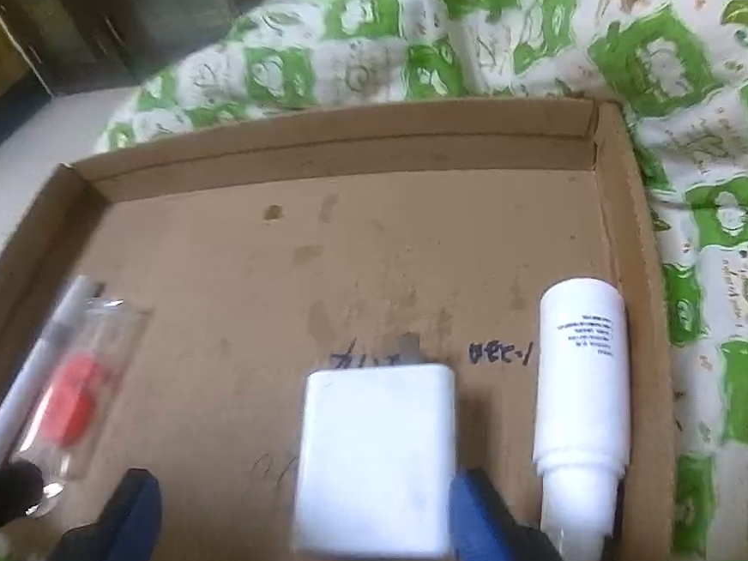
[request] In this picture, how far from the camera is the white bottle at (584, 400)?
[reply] ~131mm
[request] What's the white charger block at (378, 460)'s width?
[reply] ~45mm
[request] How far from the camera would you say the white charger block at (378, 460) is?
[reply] ~144mm
